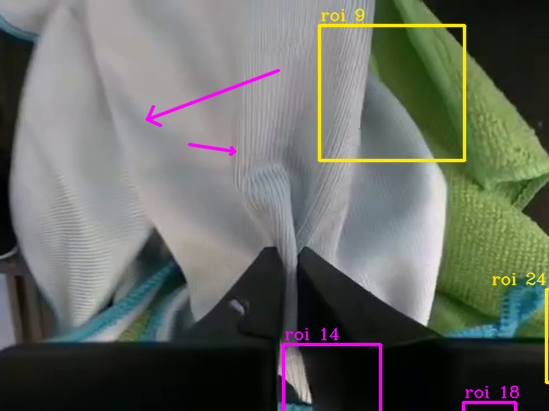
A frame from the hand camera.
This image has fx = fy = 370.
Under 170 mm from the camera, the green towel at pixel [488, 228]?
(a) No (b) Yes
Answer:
(b)
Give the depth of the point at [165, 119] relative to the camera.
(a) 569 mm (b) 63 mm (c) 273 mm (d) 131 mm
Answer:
(d)
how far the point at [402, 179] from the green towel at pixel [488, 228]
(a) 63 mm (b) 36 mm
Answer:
(b)
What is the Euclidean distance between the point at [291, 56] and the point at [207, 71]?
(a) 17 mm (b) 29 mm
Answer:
(b)
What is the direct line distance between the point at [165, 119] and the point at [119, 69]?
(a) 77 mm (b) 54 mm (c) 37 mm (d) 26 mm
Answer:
(d)
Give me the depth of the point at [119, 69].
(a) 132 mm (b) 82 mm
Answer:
(a)
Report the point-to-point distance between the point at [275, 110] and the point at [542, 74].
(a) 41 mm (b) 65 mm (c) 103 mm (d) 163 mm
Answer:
(c)
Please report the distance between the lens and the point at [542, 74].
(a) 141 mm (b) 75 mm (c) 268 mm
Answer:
(a)
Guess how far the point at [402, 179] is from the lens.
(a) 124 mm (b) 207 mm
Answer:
(a)
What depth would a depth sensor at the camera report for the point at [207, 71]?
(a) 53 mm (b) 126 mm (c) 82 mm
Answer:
(b)
